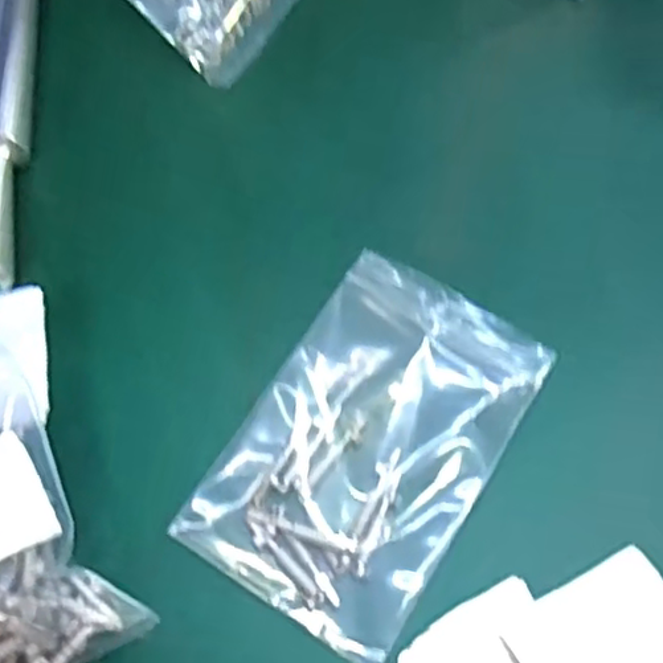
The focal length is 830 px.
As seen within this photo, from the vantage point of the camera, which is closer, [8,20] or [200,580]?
[200,580]

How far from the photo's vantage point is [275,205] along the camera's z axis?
32.7 centimetres

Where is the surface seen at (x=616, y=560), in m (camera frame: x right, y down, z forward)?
(0.091, 0.073, 0.268)

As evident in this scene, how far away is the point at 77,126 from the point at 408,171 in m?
0.141

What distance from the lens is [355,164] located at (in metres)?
0.335

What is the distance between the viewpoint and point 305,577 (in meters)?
0.265

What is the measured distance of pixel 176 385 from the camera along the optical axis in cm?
29.4

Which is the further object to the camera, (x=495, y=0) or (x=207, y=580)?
(x=495, y=0)

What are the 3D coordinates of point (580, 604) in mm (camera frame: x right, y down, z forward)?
(78, 86, 263)

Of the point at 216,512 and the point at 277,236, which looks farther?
the point at 277,236

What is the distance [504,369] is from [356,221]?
8.4 centimetres

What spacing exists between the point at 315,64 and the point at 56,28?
0.387ft

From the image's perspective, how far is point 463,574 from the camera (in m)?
0.266

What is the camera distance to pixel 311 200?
0.328m

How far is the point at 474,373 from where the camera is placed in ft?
0.943

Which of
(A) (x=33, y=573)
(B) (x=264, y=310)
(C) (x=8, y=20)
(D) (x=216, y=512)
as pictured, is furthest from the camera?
(C) (x=8, y=20)

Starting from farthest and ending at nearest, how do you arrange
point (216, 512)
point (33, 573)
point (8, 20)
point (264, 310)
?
point (8, 20), point (264, 310), point (216, 512), point (33, 573)

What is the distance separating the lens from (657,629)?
258 mm

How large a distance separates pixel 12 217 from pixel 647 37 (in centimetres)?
27.4

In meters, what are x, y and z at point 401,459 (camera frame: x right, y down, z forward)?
(0.024, 0.044, 0.281)

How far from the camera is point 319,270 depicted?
314mm

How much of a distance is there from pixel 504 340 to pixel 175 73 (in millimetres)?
183

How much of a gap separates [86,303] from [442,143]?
6.15 inches
